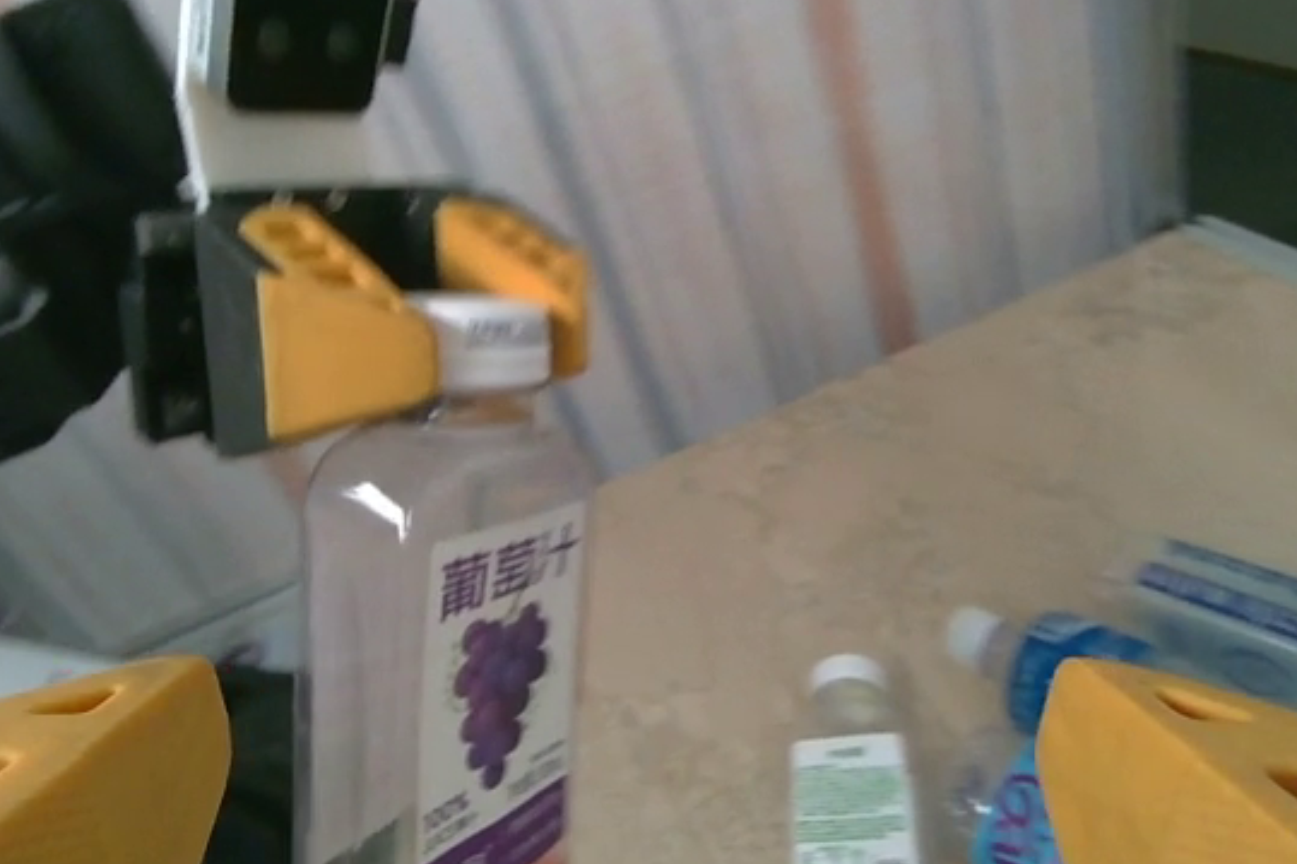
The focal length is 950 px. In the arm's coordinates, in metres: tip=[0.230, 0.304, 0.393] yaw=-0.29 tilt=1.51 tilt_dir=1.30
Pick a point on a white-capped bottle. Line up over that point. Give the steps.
White-capped bottle: at (853, 812)
Going straight down, the gripper lands: below the image
Offset right in the image ≈ 0.000 m
Offset up in the image ≈ 0.203 m
Image right, in the arm's axes = (cos(yaw), sin(yaw)) = (cos(-0.29), sin(-0.29)) = (0.958, -0.286)
Image up, in the arm's axes = (-sin(yaw), cos(yaw)) = (0.286, 0.958)
Move = offset right · image right + offset up · image up = 0.000 · (0.958, -0.286) + 0.203 · (0.286, 0.958) = (0.058, 0.194) m
Goal = tip + move = (0.230, 0.304) + (0.058, 0.194) = (0.288, 0.498) m
Distance to move = √(0.058² + 0.194²) = 0.202 m
Lined up before the move (within 0.02 m)? 0.202 ≥ 0.02, so no
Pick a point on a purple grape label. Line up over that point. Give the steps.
Purple grape label: at (451, 682)
Going straight down, the gripper lands: below the image
Offset right in the image ≈ -0.066 m
Offset up in the image ≈ 0.079 m
Image right, in the arm's axes = (cos(yaw), sin(yaw)) = (cos(-0.29), sin(-0.29)) = (0.958, -0.286)
Image up, in the arm's axes = (-sin(yaw), cos(yaw)) = (0.286, 0.958)
Move = offset right · image right + offset up · image up = -0.066 · (0.958, -0.286) + 0.079 · (0.286, 0.958) = (-0.041, 0.095) m
Goal = tip + move = (0.230, 0.304) + (-0.041, 0.095) = (0.189, 0.399) m
Distance to move = √((-0.041)² + 0.095²) = 0.103 m
Lined up before the move (within 0.02 m)? 0.103 ≥ 0.02, so no
